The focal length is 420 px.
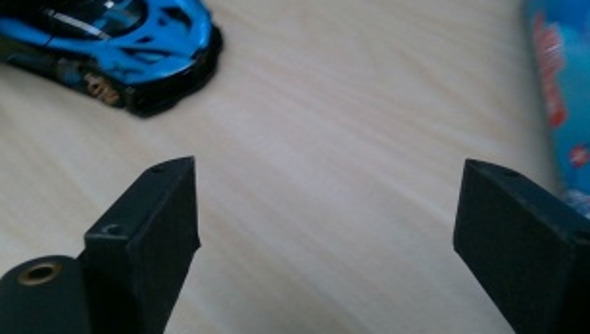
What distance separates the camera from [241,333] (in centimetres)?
13.0

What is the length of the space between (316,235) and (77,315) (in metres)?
0.101

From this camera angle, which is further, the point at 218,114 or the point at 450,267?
the point at 218,114

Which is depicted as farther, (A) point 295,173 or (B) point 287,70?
(B) point 287,70

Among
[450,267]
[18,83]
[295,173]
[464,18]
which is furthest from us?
[464,18]

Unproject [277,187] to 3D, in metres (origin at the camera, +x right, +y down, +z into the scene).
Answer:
(-0.007, 0.008, 0.161)

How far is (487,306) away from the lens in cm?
13.5

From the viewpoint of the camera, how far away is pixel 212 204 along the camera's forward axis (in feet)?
0.513

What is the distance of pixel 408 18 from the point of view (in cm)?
22.2

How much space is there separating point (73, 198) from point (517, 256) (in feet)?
0.488

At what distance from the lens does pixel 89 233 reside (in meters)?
0.065

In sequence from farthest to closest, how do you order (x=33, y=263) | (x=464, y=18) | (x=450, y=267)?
(x=464, y=18), (x=450, y=267), (x=33, y=263)

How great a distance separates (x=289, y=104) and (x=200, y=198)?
0.059 meters

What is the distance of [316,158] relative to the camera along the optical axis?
0.553ft

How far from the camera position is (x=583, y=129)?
13.7 centimetres

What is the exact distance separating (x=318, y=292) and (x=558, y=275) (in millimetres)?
80

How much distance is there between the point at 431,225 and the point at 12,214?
0.508 ft

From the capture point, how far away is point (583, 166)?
136 mm

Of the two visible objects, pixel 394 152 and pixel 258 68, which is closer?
pixel 394 152

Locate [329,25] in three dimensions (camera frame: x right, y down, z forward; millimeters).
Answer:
(18, -75, 218)

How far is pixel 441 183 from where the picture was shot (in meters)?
0.162

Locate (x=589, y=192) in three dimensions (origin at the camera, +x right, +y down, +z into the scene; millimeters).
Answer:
(93, 8, 134)

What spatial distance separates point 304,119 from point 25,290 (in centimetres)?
13.4
